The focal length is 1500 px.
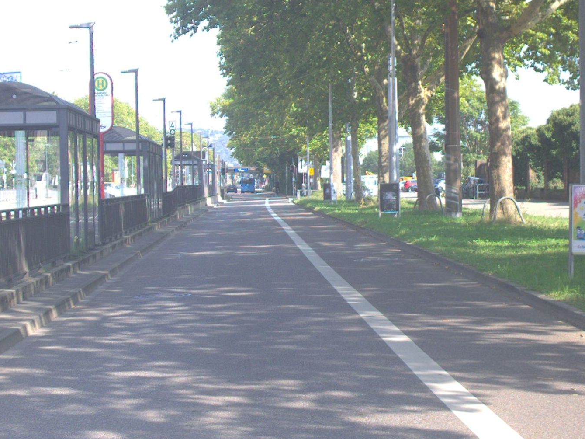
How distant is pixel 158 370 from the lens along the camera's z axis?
12.0 meters

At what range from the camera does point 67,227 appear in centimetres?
2290

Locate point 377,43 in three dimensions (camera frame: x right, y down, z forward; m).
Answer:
(3.77, -7.76, 66.75)

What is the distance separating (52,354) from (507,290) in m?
7.08

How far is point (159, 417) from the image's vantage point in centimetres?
956

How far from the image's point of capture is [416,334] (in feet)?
47.0

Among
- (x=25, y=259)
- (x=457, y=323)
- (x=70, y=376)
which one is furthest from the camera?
(x=25, y=259)

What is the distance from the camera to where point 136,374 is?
39.4 ft

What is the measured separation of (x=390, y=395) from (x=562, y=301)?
5939mm

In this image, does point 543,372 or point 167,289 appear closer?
point 543,372

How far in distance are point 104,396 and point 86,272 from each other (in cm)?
1305

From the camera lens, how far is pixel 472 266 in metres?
22.7

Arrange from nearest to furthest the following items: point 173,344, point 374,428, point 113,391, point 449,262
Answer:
1. point 374,428
2. point 113,391
3. point 173,344
4. point 449,262

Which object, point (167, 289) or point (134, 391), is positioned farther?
point (167, 289)

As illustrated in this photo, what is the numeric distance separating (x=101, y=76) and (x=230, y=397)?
80.1ft

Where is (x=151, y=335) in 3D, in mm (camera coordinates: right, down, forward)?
(-1422, 1155, 15059)

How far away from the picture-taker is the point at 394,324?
15276 millimetres

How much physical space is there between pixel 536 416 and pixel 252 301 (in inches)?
367

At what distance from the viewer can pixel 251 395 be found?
10.6m

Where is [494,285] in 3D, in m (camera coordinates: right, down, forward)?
(2.61, 0.85, 19.43)

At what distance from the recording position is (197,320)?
649 inches

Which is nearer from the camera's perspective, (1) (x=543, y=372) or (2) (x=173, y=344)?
(1) (x=543, y=372)

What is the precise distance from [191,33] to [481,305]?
2173 cm
